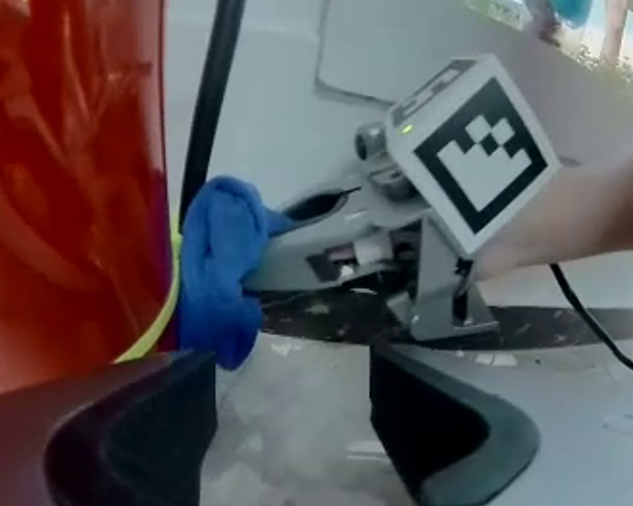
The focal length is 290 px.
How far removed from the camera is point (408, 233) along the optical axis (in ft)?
0.47

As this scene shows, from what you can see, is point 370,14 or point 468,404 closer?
point 468,404

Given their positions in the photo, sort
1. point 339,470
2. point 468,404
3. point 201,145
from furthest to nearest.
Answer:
point 339,470 → point 201,145 → point 468,404

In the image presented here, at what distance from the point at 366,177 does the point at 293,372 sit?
10.39 inches

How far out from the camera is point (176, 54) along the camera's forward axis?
192 mm

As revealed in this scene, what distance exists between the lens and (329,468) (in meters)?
0.28

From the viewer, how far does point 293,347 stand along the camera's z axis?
1.208 ft

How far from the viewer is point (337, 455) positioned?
29.3 cm

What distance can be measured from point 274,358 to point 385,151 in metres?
0.28

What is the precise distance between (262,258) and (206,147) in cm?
6.9

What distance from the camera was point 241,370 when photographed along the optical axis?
32.9 centimetres

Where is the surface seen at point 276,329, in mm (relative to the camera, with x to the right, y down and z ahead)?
(-51, 99, 369)

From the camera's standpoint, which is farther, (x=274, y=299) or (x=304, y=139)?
(x=274, y=299)

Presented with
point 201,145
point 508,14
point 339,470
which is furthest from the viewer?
point 339,470

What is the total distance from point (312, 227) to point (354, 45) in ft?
0.50

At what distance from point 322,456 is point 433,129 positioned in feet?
1.08

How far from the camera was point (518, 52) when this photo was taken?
189 mm

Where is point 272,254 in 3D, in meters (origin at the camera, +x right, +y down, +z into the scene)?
(-0.024, 0.001, 0.160)

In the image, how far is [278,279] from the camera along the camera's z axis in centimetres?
17.0

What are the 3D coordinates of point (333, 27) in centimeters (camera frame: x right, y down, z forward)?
(1.7, -17.1, 18.3)

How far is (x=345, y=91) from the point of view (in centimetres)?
21.4

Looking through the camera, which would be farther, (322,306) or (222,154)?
(322,306)

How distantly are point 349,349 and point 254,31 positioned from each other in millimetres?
371
